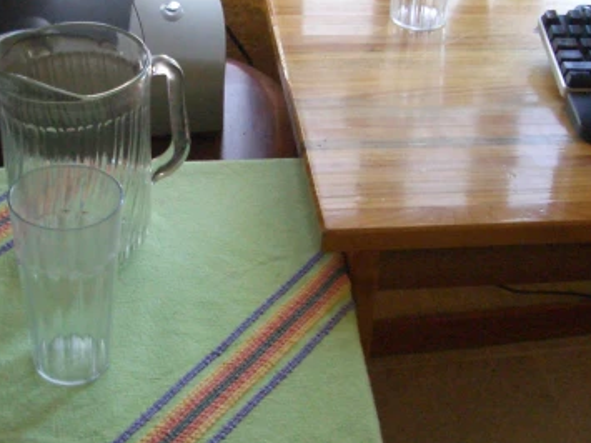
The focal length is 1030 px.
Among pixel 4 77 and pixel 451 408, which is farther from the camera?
pixel 451 408

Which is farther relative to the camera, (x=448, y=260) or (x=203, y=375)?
(x=448, y=260)

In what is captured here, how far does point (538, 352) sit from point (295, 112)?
93cm

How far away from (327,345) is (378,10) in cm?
59

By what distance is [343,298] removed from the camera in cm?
83

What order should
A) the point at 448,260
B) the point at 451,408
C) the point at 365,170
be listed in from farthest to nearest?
the point at 451,408
the point at 448,260
the point at 365,170

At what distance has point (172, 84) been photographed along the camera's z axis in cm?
84

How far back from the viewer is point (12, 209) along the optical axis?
2.30 feet

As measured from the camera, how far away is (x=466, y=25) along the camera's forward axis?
1205mm

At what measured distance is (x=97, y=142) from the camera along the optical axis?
0.79 m

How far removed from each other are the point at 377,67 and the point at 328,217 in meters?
0.31

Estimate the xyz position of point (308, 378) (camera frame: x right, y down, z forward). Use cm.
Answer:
(1, 11, 75)

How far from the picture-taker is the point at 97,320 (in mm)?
737

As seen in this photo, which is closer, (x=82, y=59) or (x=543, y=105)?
(x=82, y=59)

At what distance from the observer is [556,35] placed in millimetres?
1093

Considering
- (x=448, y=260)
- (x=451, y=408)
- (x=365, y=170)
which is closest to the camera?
(x=365, y=170)

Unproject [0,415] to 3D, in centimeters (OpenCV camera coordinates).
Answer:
(-20, 13, 70)

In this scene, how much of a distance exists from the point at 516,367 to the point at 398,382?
21 cm

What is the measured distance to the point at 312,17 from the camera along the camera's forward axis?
4.00 ft

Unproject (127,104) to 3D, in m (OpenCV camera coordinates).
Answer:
(-0.13, -0.09, 0.79)

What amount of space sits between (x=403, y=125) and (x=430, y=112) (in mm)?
42

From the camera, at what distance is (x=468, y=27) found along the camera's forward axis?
1201mm

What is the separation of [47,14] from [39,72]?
435 millimetres
